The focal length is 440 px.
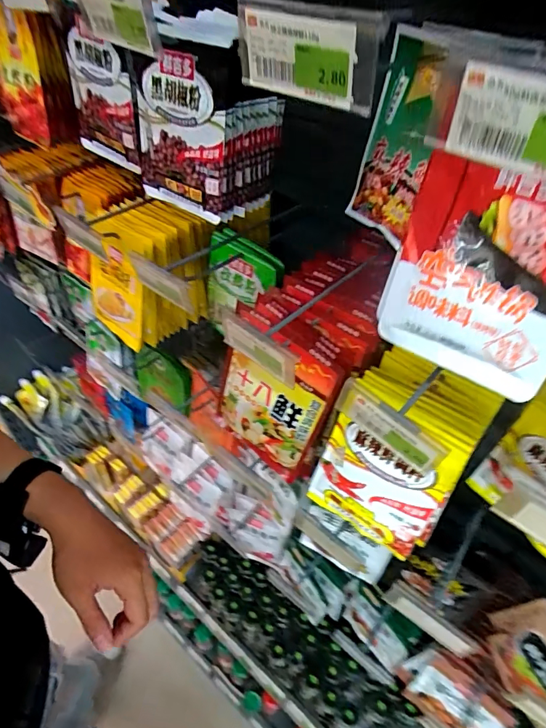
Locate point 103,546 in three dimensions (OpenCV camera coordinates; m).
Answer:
(-0.170, 0.183, 0.438)

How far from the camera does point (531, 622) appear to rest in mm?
551

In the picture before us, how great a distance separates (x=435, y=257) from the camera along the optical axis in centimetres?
32.2

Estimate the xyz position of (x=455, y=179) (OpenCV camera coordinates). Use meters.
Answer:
(0.121, -0.122, 0.288)

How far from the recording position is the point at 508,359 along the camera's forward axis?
1.058ft

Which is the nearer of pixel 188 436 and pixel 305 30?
pixel 305 30

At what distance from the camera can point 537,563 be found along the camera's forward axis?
0.78 metres

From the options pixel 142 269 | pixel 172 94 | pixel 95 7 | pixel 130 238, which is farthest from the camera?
pixel 130 238

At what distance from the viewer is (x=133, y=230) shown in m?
0.62

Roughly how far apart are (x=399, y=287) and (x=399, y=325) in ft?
0.11

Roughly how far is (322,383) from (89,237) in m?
0.35

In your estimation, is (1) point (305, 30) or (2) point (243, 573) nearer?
(1) point (305, 30)

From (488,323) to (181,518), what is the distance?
0.96 meters

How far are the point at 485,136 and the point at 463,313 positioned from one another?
13.3cm

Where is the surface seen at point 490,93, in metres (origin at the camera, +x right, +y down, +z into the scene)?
(0.105, -0.130, 0.209)

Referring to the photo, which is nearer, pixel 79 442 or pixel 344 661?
pixel 344 661

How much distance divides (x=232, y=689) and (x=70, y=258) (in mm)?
1131

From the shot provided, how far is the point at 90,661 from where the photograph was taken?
1229 millimetres

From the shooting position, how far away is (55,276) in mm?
968

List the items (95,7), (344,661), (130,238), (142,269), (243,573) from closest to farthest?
(95,7) < (142,269) < (130,238) < (344,661) < (243,573)

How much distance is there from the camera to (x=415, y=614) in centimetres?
49.6

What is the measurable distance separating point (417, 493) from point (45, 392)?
116.1 centimetres

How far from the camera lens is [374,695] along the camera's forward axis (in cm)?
90.3
